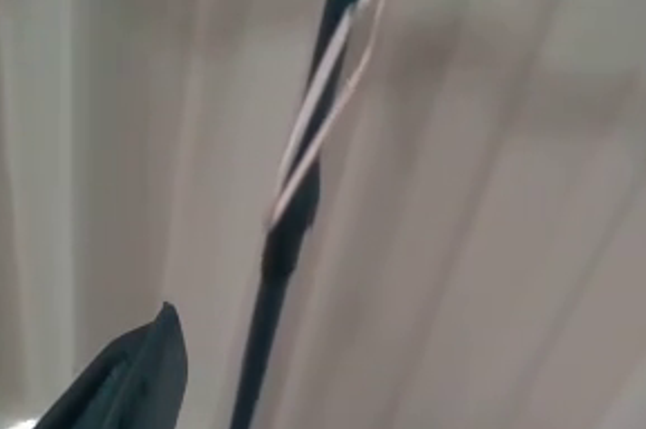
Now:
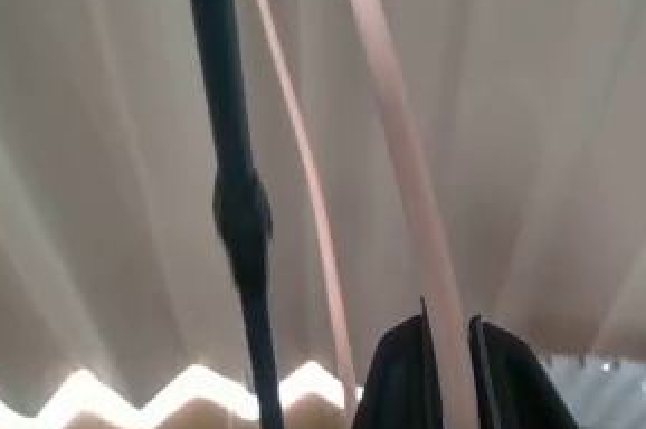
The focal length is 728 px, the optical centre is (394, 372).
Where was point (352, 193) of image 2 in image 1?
[347, 308]
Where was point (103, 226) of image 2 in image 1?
[118, 272]
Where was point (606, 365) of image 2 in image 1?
out of view
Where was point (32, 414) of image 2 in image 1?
out of view
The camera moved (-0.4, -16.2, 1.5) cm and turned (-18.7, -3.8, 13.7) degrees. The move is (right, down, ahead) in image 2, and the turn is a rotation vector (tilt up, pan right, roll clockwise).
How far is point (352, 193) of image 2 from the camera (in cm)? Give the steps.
In image 1: (347, 308)
Lens distortion: small
Corrected for the turn = (347, 308) rotated by (18.7, 3.8, -13.7) degrees = (348, 64)
Disparity in y = 64 - 193 = -129 px
Pixels from centre = 64 - 372 = -308 px
Depth = (focal length * move down - pixels from centre * move ahead) / disparity = (728 * (-16.2) - (-308) * 1.5) / (-129) = (-11793.6 - (-462)) / (-129) = -11331.6 / (-129) = 87.8 cm
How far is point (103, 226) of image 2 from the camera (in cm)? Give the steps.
In image 1: (118, 272)
Lens distortion: small
Corrected for the turn = (118, 272) rotated by (18.7, 3.8, -13.7) degrees = (104, 88)
Disparity in y = 88 - 226 = -138 px
Pixels from centre = 88 - 372 = -284 px
Depth = (focal length * move down - pixels from centre * move ahead) / disparity = (728 * (-16.2) - (-284) * 1.5) / (-138) = (-11793.6 - (-426)) / (-138) = -11367.6 / (-138) = 82.4 cm
